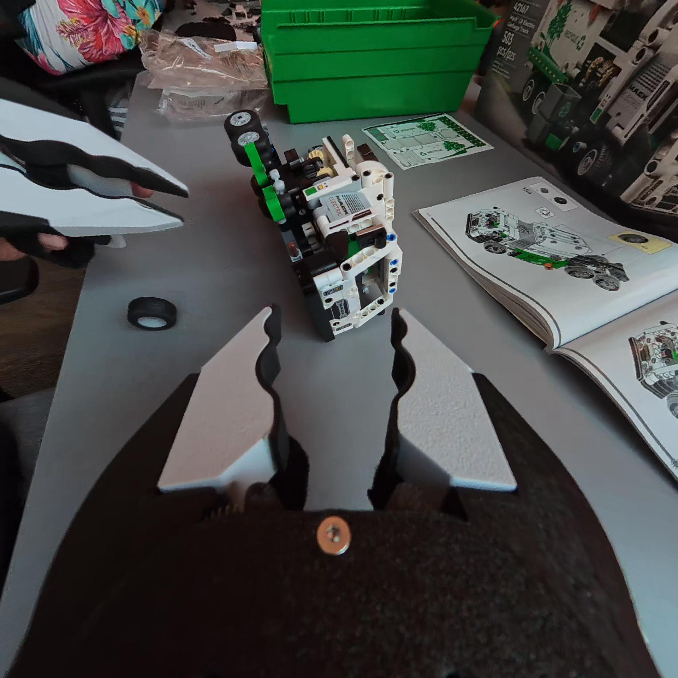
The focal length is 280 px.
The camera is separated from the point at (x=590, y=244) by 0.270 m.
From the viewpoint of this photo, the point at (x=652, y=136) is 0.263 m away.
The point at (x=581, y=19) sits 0.285 m from the camera.
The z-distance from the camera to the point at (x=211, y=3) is 0.815 m.
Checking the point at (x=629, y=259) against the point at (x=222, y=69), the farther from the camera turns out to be the point at (x=222, y=69).
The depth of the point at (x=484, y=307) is 0.244 m.
